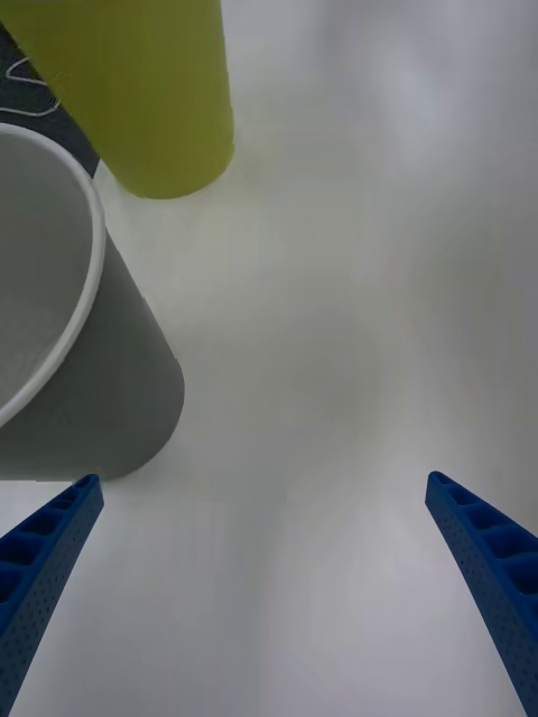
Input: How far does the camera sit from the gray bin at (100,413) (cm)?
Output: 27.2
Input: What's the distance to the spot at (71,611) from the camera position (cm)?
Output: 36.7
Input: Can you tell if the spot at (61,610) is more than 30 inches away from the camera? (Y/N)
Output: N
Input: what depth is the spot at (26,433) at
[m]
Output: 0.216
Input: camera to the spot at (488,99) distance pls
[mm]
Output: 518
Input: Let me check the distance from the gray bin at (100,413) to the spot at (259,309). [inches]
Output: 8.6
